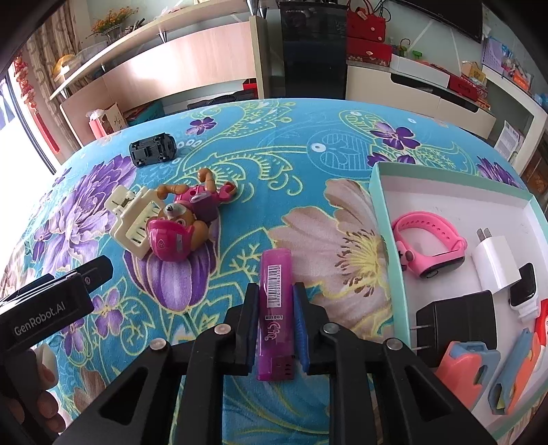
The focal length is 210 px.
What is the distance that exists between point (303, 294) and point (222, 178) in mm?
132

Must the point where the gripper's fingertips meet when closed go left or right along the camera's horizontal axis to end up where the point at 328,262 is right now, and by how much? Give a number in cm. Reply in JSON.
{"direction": "right", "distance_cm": 3.6}

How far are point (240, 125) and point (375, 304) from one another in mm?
233

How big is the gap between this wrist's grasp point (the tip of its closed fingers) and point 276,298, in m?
0.019

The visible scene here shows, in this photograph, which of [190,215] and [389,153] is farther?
[389,153]

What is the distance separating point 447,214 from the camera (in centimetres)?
14.1

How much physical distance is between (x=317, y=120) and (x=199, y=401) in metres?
0.269

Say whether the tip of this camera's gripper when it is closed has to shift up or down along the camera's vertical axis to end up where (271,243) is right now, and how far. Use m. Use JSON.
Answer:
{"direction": "up", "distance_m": 0.031}

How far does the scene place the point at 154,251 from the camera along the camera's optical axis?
4.87 inches

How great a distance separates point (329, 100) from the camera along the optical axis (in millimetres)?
258

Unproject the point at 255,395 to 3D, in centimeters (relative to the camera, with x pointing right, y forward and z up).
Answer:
(-1.0, 9.1, -8.9)

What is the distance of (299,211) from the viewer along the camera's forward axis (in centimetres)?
15.8

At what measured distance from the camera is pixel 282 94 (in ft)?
3.627

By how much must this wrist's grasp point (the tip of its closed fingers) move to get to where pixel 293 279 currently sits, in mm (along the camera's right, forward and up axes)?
(11, 0, 9)

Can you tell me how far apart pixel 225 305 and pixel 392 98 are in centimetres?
135.2

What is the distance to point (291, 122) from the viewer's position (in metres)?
0.222

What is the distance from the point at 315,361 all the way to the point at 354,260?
8.5 cm

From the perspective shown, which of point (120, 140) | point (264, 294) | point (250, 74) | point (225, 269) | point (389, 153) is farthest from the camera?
point (250, 74)

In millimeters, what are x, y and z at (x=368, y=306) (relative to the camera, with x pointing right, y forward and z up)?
(59, 115, -44)

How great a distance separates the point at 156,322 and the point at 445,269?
0.211 metres

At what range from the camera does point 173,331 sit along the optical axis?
0.115 meters

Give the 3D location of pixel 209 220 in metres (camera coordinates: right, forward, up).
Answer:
(-0.050, 0.160, 0.012)

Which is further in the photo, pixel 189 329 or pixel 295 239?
pixel 295 239

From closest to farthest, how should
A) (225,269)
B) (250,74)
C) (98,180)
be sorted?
(225,269)
(98,180)
(250,74)

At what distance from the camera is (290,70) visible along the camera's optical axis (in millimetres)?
835

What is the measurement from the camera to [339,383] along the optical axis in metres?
0.048

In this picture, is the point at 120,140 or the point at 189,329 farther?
the point at 120,140
